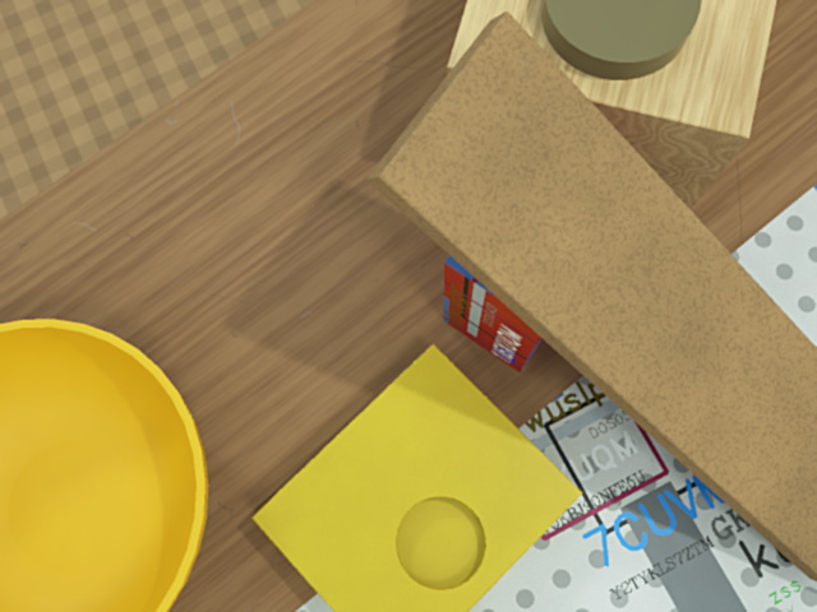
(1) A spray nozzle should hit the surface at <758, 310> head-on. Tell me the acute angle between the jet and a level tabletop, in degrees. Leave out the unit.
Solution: 59
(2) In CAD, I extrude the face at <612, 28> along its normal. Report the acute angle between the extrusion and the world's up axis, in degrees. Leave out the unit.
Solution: 0
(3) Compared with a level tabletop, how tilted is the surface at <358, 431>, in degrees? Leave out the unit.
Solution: 0
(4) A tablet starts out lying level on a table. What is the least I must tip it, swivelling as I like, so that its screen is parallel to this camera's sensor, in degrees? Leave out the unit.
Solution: 15
